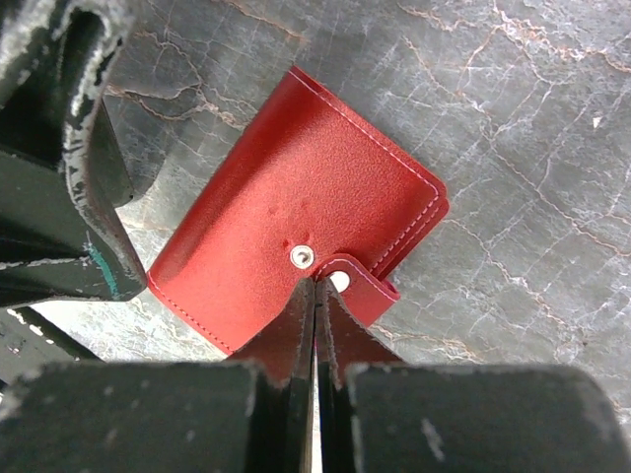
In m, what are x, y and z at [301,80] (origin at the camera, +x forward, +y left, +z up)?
(0.144, 0.005, 0.053)

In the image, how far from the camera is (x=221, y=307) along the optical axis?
0.545 ft

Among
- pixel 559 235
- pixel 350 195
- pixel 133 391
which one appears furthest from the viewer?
pixel 559 235

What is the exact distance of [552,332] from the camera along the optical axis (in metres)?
0.183

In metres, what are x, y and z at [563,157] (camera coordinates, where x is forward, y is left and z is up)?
(0.161, -0.095, 0.030)

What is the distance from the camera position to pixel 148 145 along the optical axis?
17.5cm

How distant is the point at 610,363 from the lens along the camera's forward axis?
185 millimetres

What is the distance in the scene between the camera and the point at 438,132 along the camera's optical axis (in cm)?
16.3

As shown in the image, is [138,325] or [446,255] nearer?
[446,255]

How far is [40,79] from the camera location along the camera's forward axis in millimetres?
70

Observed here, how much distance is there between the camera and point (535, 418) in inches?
1.24

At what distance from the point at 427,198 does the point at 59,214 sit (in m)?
0.109

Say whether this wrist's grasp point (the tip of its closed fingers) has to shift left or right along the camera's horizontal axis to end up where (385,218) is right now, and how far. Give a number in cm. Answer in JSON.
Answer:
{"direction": "right", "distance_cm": 2.5}

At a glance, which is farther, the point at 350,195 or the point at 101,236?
the point at 350,195

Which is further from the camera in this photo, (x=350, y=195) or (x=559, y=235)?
(x=559, y=235)

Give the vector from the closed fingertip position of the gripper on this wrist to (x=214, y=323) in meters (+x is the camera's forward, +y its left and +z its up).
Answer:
(0.019, 0.040, -0.017)

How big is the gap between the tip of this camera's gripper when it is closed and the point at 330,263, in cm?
1.1

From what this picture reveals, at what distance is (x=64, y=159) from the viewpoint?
8.0cm

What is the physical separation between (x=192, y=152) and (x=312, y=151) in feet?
0.182

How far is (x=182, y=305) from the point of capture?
16.9 centimetres

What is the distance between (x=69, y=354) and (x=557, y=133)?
0.783ft

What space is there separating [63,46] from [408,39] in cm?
12.2

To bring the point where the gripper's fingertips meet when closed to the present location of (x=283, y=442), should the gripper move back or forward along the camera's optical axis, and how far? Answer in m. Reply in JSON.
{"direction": "back", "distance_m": 0.094}

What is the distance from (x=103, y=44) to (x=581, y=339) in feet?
0.667

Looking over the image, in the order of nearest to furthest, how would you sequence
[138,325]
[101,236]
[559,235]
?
[101,236]
[559,235]
[138,325]

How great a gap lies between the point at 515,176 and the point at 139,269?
0.142 m

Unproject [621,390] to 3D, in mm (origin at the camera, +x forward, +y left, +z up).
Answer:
(188, -138, -70)
